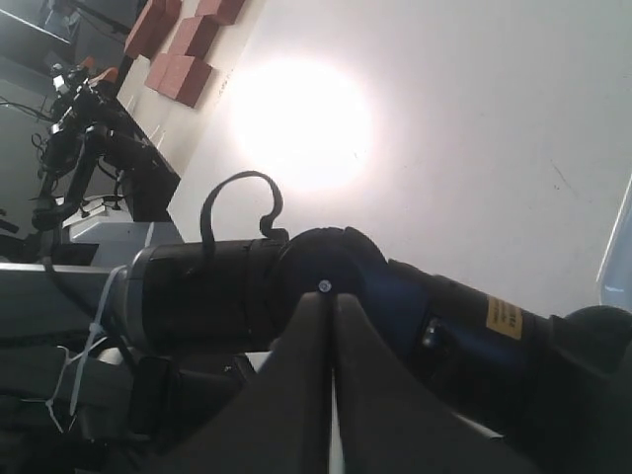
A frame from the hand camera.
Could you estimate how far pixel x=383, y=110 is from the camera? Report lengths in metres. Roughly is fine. 0.62 metres
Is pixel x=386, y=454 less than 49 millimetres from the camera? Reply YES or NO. NO
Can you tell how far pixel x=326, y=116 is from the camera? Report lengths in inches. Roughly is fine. 28 inches
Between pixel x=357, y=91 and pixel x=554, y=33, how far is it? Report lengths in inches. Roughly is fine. 11 inches
